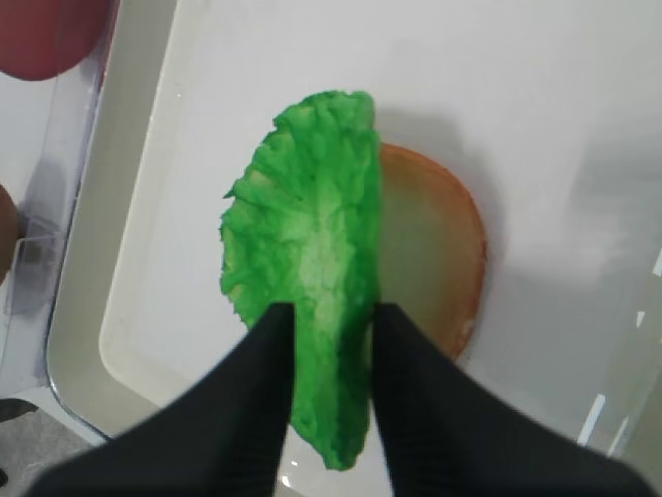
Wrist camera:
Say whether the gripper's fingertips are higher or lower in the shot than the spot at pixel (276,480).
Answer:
higher
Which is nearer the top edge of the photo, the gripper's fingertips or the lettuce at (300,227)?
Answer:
the lettuce at (300,227)
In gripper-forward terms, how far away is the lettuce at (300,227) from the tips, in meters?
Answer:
about 0.015 m
